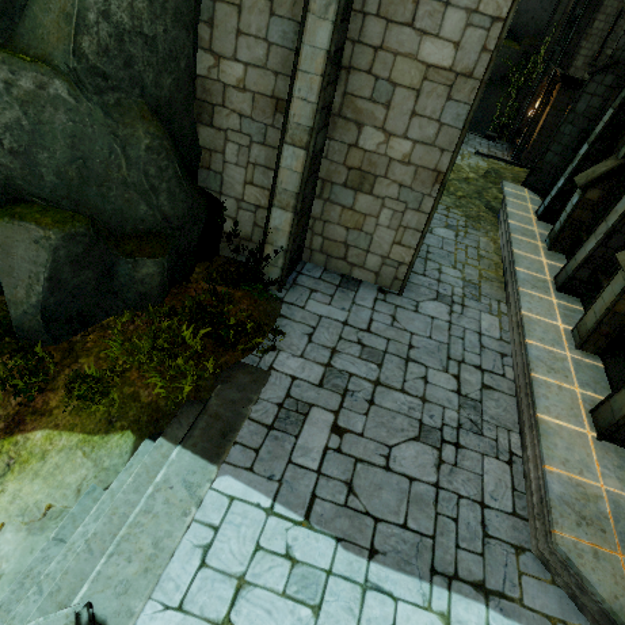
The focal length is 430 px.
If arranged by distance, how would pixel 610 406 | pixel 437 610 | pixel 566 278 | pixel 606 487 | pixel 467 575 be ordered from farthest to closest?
pixel 566 278 → pixel 610 406 → pixel 606 487 → pixel 467 575 → pixel 437 610

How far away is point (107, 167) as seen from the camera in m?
6.82

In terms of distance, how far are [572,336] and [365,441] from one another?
614 cm

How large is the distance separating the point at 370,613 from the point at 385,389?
144 inches

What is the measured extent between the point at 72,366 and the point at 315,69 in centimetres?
623

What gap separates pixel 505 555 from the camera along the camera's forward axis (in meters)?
5.70

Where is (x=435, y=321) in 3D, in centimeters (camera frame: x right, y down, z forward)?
(280, 24, 971)

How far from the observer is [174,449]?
6.11 meters

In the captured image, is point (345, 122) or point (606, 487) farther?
point (345, 122)

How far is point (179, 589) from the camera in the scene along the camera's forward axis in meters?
4.74

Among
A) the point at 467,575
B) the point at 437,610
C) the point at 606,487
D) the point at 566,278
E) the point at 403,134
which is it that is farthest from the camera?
the point at 566,278

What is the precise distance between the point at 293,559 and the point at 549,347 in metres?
7.14

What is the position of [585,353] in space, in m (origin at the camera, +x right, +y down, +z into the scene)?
(6.04, 0.92, 9.35)

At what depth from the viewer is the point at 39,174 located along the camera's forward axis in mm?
6477

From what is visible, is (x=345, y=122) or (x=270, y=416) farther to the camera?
(x=345, y=122)

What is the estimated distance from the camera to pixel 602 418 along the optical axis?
7.48 meters

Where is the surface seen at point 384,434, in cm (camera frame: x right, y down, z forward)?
(119, 201, 696)

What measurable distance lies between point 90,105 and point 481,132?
121ft

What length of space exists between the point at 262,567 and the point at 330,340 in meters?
4.38

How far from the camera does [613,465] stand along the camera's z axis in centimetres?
694

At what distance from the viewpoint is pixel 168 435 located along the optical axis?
20.5 feet

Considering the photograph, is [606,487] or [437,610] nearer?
[437,610]

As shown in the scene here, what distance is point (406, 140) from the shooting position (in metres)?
8.51
